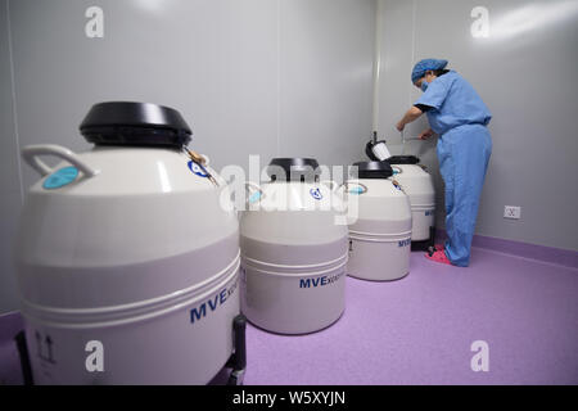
Please tell me the depth of the blue scrub pant at pixel (463, 185) as seen from the camera. Report lengths in centimetres. Roughly is fine.
around 166 cm
Please tell me the depth of the blue surgical cap at pixel (425, 67) as seen from the camera. Report lengths in centimetres. Roughly is fine.
around 184 cm
Please tell me the depth of the black tank lid at pixel (135, 125) as seen from the camera. Report lengths in centimetres. Roughly is fine.
around 70 cm
Please tell me the depth of the small white tank at pixel (129, 257) as seen from the camera. Report lengths in centimetres. Roughly is fine.
around 61 cm
